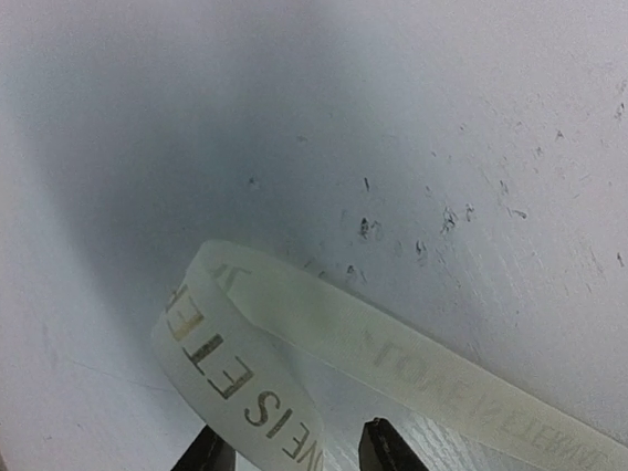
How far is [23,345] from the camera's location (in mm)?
129

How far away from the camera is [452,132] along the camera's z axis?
10.9 cm

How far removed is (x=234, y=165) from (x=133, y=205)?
0.039 metres

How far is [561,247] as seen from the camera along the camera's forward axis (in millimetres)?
107

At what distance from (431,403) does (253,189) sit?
90 millimetres

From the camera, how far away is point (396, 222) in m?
0.112

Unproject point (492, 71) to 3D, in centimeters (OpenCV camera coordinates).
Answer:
(5.8, -5.3, 10.7)

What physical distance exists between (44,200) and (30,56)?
0.224 ft

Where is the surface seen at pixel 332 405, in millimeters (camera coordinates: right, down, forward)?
(6, 56, 117)

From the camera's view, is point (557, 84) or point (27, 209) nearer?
point (557, 84)

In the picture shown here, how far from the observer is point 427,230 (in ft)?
0.366

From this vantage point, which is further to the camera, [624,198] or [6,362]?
[6,362]

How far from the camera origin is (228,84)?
0.115 meters

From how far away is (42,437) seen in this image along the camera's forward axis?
0.431ft

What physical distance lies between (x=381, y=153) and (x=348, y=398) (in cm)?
7.8

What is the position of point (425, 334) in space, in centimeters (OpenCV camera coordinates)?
(3.5, 3.1, 11.3)

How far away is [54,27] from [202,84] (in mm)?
85

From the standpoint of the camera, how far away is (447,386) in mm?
113

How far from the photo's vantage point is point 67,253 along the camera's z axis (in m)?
0.124

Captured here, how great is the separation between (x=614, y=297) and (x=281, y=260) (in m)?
0.118

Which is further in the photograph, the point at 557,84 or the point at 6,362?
the point at 6,362
